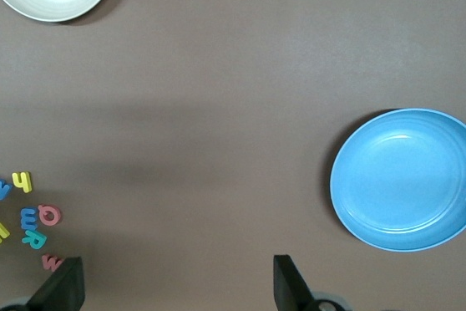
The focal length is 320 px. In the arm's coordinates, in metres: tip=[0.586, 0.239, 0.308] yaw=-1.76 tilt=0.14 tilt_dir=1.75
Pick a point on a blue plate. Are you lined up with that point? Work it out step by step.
Blue plate: pixel (397, 176)
Where the gripper would land: (219, 148)
Gap right in the picture: about 0.245 m
Gap up in the picture: about -0.037 m
Picture right, in the arm's axes = (cos(yaw), sin(yaw)) = (cos(-1.76), sin(-1.76)) = (-0.188, -0.982)
Picture up, in the arm's axes = (-sin(yaw), cos(yaw)) = (0.982, -0.188)
Move = gap right * picture right + gap up * picture up = 0.245 * (-0.188, -0.982) + (-0.037) * (0.982, -0.188) = (-0.082, -0.234) m
New position = tip + move = (0.586, 0.239) + (-0.082, -0.234) = (0.504, 0.005) m
Distance to move = sqrt((-0.082)^2 + (-0.234)^2) = 0.248 m
Lined up (within 0.02 m)? 0.248 >= 0.02, so no
